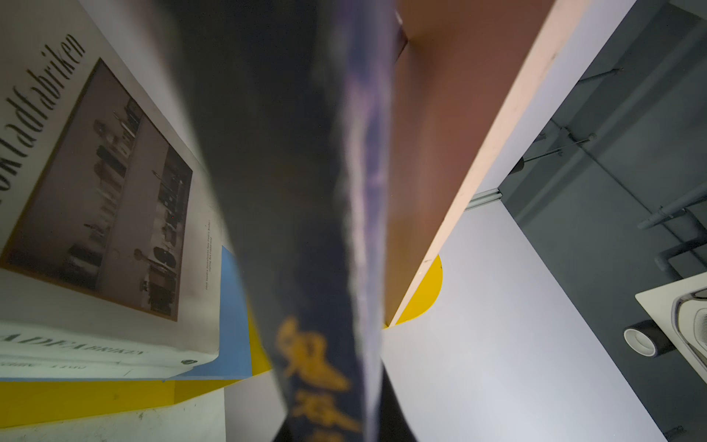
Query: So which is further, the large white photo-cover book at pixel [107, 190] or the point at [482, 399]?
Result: the point at [482, 399]
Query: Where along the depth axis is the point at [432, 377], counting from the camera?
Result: 63.5 centimetres
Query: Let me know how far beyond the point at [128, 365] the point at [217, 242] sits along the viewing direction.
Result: 10.1 centimetres
